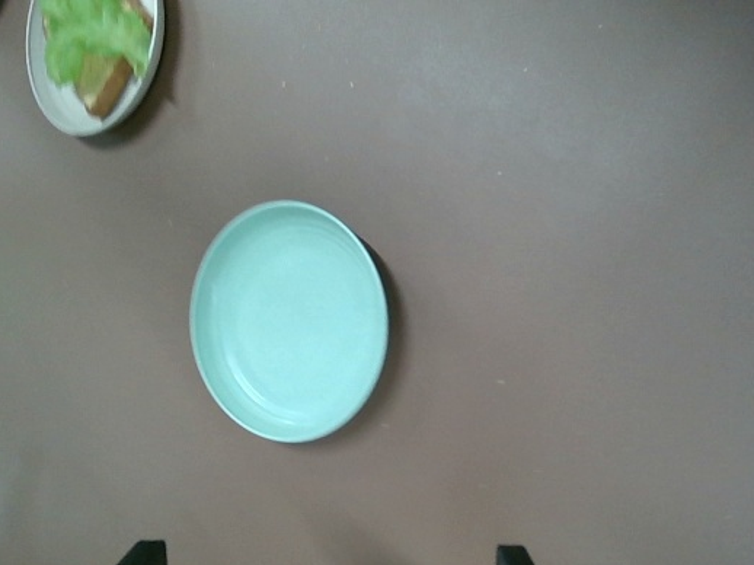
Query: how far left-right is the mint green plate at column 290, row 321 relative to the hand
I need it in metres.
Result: Roughly 0.058 m left.
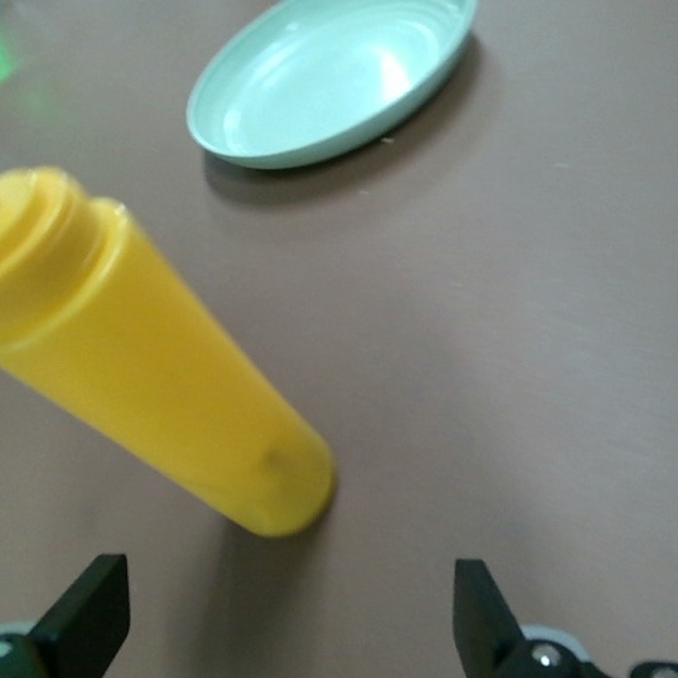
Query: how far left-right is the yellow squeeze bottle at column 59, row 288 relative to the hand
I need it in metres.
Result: Roughly 0.049 m left.
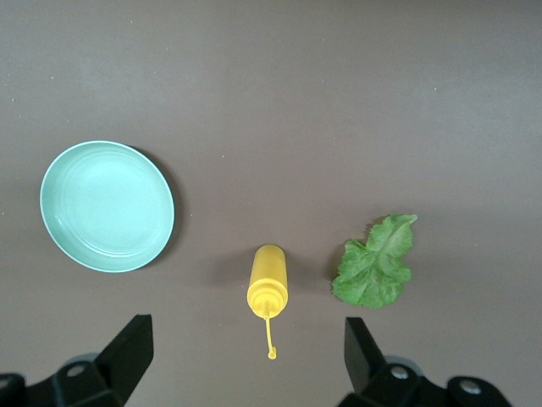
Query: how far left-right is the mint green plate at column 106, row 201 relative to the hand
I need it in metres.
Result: Roughly 0.239 m left.
